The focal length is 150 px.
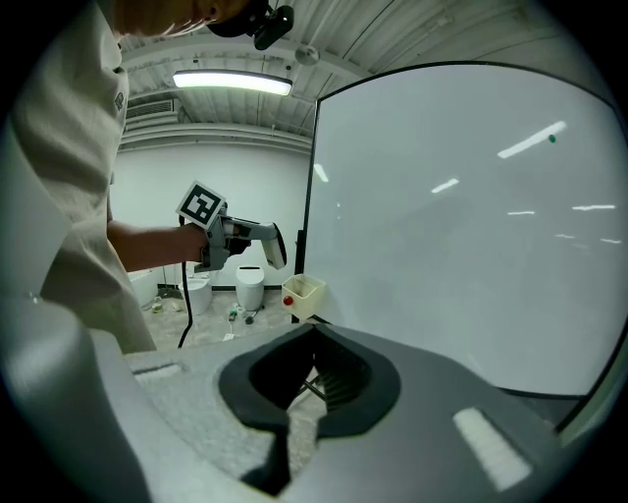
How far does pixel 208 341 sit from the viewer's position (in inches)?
45.70

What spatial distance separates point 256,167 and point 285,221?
1044mm

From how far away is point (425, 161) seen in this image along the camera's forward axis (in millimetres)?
274

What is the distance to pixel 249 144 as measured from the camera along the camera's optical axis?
2.066m

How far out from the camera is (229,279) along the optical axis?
2289 millimetres

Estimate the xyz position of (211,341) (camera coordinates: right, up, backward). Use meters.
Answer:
(-1.026, -0.892, -1.175)

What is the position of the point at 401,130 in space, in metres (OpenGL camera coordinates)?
(0.233, 0.325, -0.296)

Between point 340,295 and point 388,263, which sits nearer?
point 388,263

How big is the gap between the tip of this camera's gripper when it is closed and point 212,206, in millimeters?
236

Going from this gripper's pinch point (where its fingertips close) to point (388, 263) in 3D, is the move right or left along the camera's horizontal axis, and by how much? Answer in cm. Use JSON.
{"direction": "right", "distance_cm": 19.7}

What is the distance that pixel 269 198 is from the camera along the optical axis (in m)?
2.369

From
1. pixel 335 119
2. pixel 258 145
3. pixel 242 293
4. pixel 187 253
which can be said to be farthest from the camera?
pixel 258 145

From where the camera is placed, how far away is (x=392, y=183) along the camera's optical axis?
0.334 m

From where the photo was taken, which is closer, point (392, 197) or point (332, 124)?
point (392, 197)

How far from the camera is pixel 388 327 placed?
0.360 meters

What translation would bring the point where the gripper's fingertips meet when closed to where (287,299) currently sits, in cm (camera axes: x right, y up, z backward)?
(-7.8, -9.9, -35.5)

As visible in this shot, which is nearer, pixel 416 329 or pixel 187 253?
pixel 187 253

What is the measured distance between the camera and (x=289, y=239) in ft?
8.614

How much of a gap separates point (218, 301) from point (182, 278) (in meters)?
0.778

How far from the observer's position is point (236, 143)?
1979mm

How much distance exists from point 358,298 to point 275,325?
1544 mm

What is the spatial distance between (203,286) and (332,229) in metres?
1.907

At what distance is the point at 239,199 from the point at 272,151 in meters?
1.014

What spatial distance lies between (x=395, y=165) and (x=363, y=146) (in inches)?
4.77

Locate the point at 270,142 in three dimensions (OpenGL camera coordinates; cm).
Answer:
(-72.7, 179.8, -207.7)

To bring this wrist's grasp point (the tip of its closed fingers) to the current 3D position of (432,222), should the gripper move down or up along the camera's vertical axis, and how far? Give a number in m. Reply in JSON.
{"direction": "up", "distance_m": 0.120}

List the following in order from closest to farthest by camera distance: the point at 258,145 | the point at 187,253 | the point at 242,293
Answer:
the point at 187,253 < the point at 242,293 < the point at 258,145
